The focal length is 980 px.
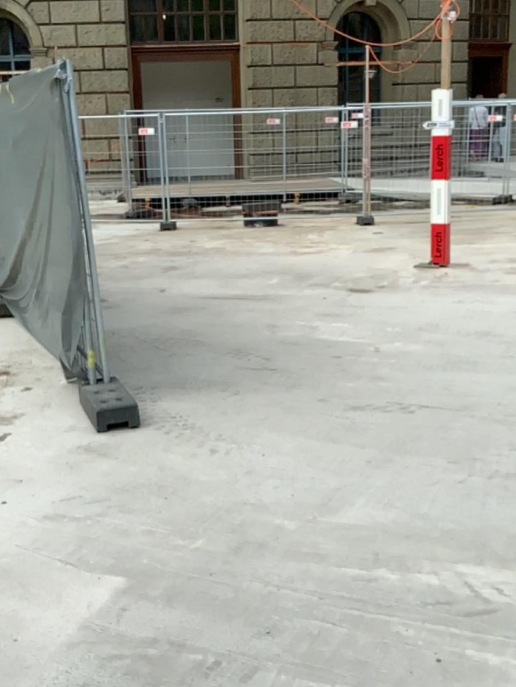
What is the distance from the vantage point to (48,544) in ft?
12.9

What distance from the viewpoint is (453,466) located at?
4770mm

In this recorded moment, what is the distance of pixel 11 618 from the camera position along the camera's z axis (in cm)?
333

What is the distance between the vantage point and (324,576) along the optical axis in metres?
3.62

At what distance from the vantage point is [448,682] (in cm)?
291

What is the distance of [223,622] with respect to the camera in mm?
3287

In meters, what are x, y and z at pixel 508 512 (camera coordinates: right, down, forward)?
(1.08, 0.73, 4.20)

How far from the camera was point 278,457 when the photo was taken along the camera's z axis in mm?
4912

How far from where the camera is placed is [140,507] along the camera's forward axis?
4.30 meters

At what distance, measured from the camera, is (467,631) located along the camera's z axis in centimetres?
320
